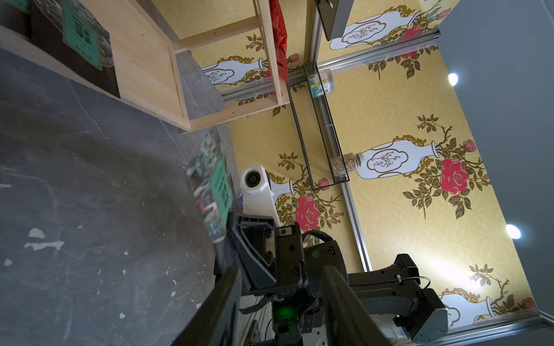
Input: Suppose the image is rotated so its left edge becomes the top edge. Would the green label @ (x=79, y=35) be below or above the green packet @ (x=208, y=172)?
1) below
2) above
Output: 2)
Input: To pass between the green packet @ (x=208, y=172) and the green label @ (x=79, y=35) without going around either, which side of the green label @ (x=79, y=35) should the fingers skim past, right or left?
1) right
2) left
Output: 1)
